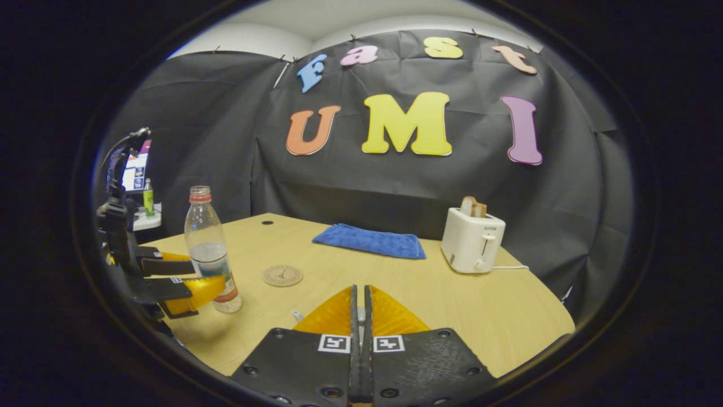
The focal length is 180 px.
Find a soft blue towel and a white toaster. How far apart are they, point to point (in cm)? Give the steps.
Soft blue towel: pixel (395, 245), depth: about 56.4 cm
White toaster: pixel (473, 233), depth: about 36.9 cm
Offset across the image: about 17.1 cm
Depth offset = 56.4 - 36.9 = 19.5 cm
Distance = sqrt(offset across the image^2 + depth offset^2) = sqrt(17.1^2 + 19.5^2) = 25.9 cm
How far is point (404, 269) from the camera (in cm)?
43.9
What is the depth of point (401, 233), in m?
0.70
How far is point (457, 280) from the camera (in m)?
0.37
